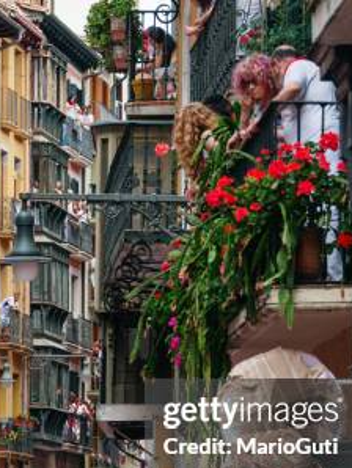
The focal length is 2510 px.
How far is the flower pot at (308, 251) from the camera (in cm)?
1682.8
